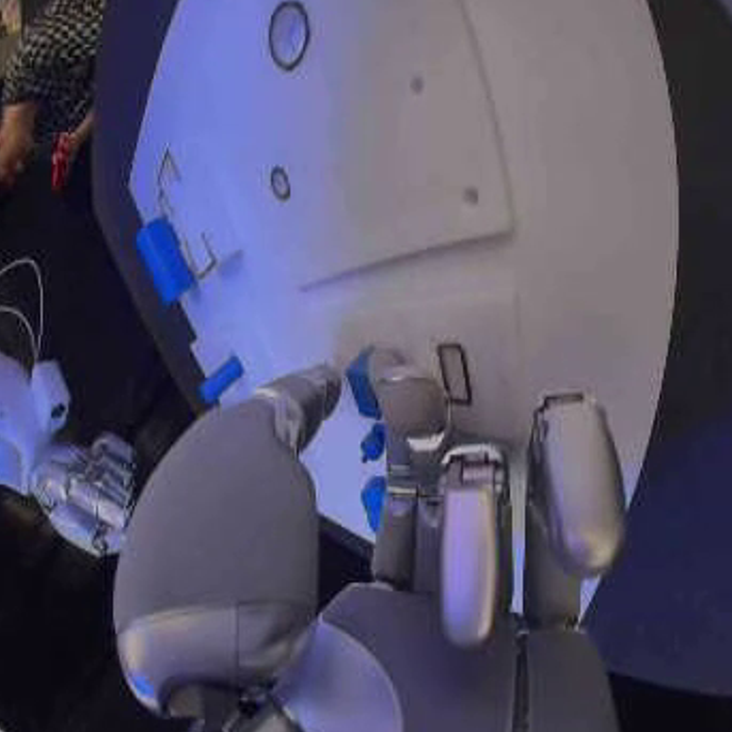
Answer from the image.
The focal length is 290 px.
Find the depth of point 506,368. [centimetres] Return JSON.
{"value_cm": 10.5}
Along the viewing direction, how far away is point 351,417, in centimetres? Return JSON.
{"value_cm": 19.2}
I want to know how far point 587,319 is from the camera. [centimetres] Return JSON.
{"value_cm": 8.1}
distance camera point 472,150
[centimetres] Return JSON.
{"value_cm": 7.8}
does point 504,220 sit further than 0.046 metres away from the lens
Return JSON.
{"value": true}
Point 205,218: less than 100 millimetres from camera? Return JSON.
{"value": false}
